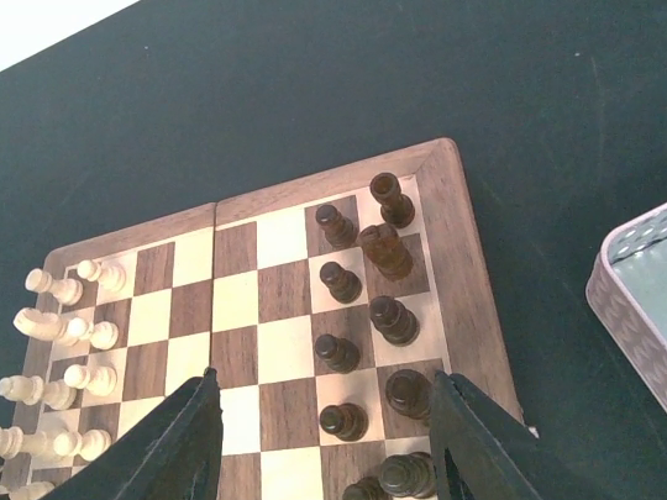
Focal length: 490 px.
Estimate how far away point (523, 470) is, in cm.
5.7
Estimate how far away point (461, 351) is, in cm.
20.7
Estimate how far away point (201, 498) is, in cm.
8.2
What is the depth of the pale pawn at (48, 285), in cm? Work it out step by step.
True size ~ 3.3 cm
Edges: (26, 279), (80, 295)
Size in pixels = sqrt((80 - 26)**2 + (295 - 279)**2) = 56 px
Distance = focal length * true size / size in pixels = 490 * 3.3 / 56 = 28.9 cm
